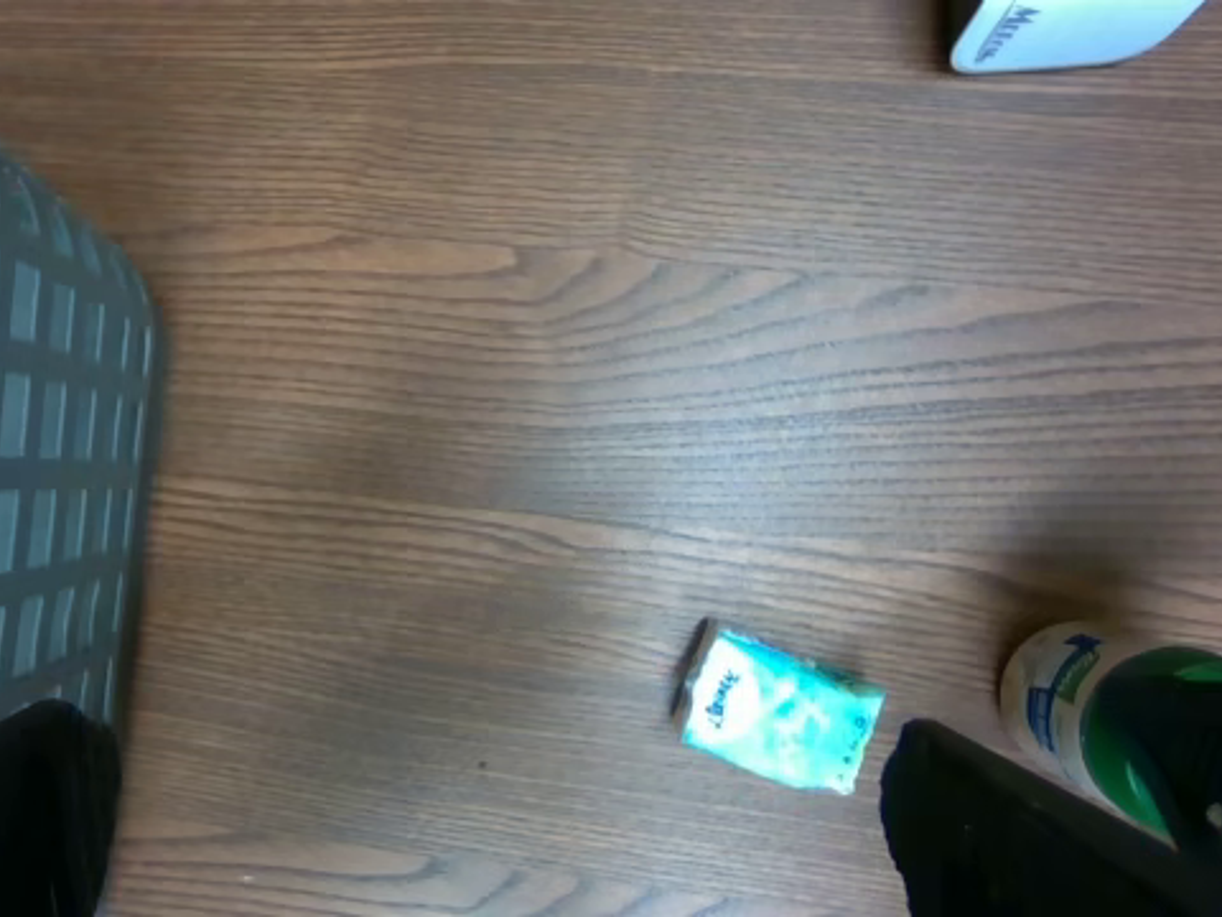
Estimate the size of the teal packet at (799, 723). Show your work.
Physical size ~ 7.7 cm
Endpoints: (686, 676), (864, 751)
Size in pixels = sqrt((864 - 686)**2 + (751 - 676)**2) = 193 px
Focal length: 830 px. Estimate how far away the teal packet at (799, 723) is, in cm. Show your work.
Depth = focal length * physical size / size in pixels = 830 * 7.7 / 193 = 33.1 cm
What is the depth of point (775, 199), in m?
0.378
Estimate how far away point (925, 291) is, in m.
0.371
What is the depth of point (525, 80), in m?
0.389
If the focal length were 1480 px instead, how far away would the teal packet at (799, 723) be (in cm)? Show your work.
Depth = focal length * physical size / size in pixels = 1480 * 7.7 / 193 = 59.0 cm
